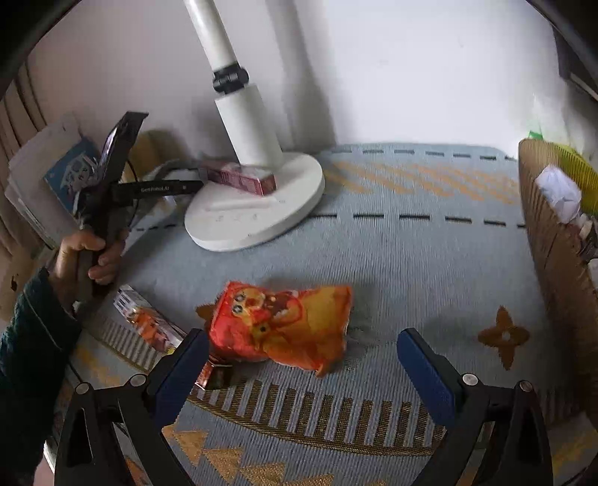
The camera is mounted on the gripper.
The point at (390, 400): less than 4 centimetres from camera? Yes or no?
No.
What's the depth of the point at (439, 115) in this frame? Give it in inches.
The depth is 7.9 inches.
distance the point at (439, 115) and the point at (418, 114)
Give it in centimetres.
Estimated: 2.8 centimetres.
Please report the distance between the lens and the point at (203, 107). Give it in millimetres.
Maybe 258 millimetres.
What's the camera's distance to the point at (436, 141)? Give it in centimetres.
I'd say 23.0 centimetres.
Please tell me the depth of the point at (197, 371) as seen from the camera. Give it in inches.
Depth: 3.5 inches.
